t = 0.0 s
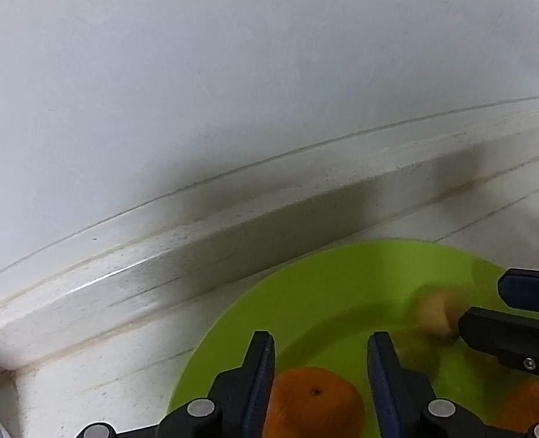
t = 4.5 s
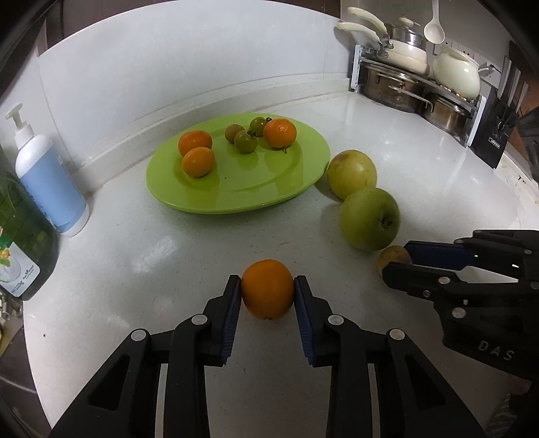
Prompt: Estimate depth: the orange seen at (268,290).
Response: 10.6cm

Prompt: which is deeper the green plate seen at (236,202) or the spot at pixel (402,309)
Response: the green plate seen at (236,202)

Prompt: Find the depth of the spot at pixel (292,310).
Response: 13.2cm

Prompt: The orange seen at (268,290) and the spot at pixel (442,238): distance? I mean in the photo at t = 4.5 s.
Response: 19.5cm

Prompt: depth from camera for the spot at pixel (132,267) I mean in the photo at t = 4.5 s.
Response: 15.5cm

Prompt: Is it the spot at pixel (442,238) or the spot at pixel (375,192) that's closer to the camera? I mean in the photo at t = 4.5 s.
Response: the spot at pixel (375,192)

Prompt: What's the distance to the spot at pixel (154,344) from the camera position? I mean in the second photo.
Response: 6.5cm

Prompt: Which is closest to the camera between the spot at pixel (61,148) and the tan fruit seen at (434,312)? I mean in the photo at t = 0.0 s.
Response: the spot at pixel (61,148)

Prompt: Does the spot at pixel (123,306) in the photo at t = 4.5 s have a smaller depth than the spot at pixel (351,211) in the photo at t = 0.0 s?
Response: yes

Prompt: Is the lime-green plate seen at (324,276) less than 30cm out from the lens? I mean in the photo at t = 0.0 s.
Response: yes

